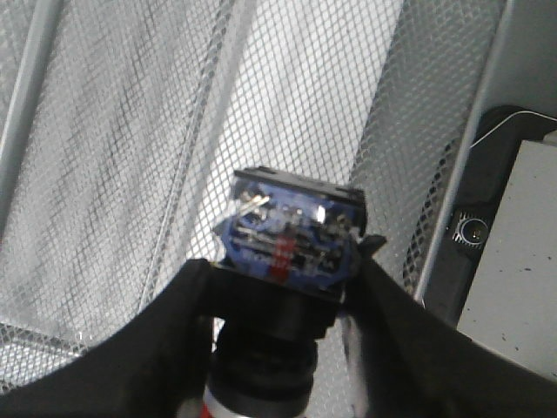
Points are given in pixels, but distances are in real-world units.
As the crow flies, the spot at 417,37 to the spot at 142,124 is 7 inches.
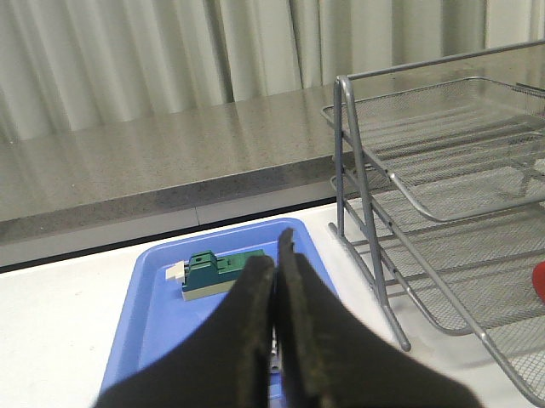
As the crow flies, the spot at 83,213 to the spot at 348,70 is 38 inches.
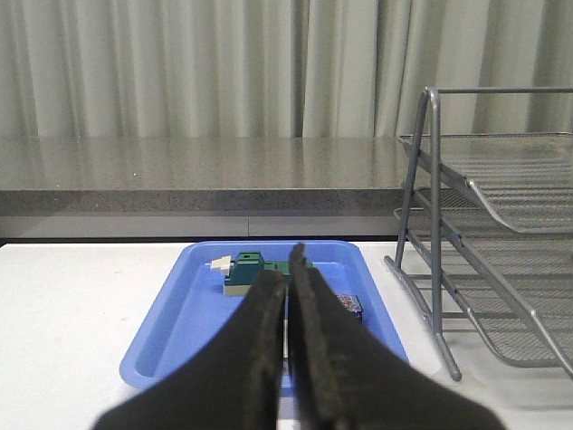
As the crow flies, the spot at 240,404 to the spot at 167,349 is 17 inches.
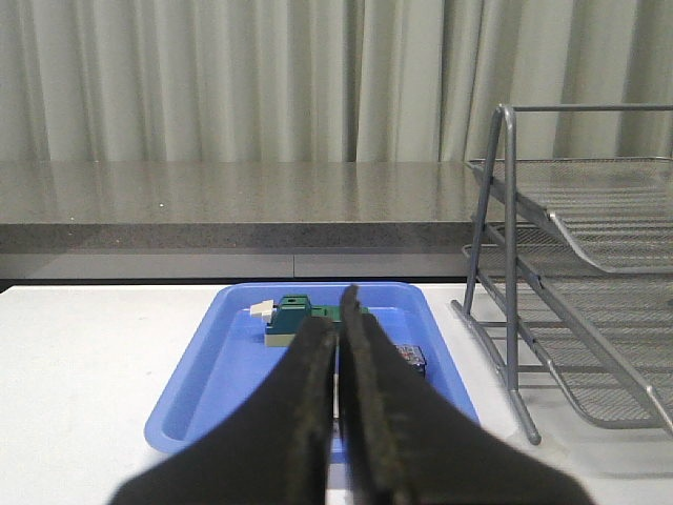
As the crow flies, the spot at 313,336 to the spot at 198,342 is 18 inches.
